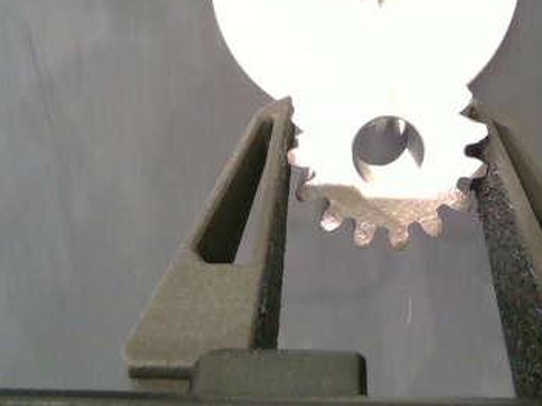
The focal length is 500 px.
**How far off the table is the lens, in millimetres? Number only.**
226

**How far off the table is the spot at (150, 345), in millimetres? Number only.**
162

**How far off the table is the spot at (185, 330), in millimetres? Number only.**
160

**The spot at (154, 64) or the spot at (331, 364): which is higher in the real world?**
spot at (331, 364)

